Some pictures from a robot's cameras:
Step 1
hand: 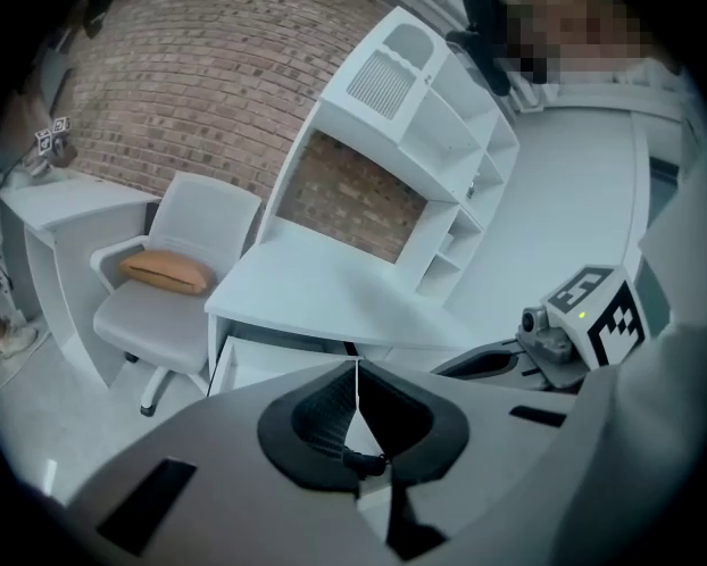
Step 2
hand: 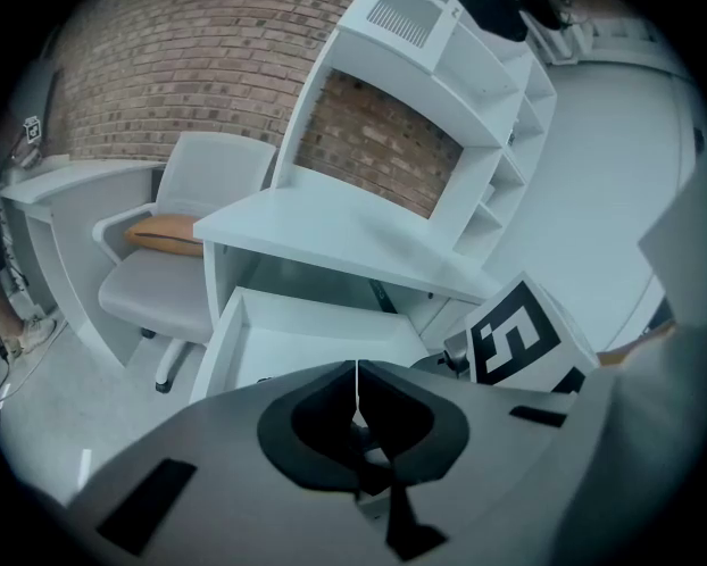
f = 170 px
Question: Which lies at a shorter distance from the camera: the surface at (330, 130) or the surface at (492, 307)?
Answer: The surface at (492, 307).

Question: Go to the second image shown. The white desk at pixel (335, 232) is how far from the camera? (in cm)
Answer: About 26.8 cm.

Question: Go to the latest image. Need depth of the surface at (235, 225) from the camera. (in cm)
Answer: About 16.4 cm.

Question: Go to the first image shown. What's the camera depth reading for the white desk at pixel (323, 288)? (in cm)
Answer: About 45.7 cm.

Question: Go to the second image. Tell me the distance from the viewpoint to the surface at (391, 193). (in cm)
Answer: About 79.2 cm.

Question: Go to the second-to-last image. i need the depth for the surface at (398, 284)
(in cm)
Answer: About 92.0 cm.

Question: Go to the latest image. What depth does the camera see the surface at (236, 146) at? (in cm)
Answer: About 49.0 cm.

